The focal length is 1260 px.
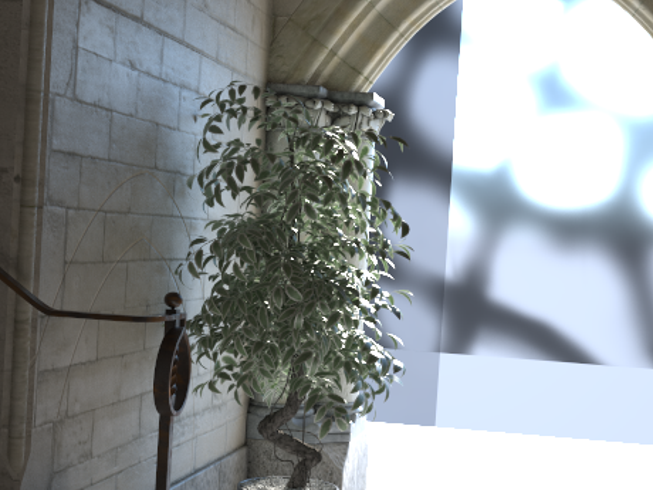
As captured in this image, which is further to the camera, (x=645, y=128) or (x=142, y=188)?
(x=645, y=128)

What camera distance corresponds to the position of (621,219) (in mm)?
6563

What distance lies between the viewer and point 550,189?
664 cm

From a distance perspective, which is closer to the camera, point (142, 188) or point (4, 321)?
point (4, 321)

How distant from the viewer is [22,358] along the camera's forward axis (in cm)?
305

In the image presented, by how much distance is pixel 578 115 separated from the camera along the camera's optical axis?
21.7 feet

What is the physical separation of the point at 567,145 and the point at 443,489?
78.2 inches

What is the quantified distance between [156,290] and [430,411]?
24.2ft

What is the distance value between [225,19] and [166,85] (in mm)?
628

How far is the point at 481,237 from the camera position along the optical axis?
671 centimetres

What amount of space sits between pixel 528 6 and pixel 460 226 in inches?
48.0

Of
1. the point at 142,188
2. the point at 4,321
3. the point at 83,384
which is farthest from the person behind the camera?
the point at 142,188

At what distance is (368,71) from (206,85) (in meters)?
1.06

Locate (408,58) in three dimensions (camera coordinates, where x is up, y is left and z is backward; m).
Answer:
(1.00, -0.44, -6.81)

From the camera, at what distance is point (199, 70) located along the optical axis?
419 centimetres

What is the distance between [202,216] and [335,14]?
115 cm

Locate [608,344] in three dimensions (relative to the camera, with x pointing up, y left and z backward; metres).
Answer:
(-0.53, -1.49, -6.57)

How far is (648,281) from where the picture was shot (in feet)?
21.4

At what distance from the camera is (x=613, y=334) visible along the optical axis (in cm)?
656

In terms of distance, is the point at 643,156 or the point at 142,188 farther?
the point at 643,156

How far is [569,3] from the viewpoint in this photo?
6632 mm

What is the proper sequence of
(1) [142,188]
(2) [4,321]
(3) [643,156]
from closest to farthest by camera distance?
(2) [4,321] < (1) [142,188] < (3) [643,156]

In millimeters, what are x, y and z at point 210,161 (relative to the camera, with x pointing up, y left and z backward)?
(285, 393, -4364)
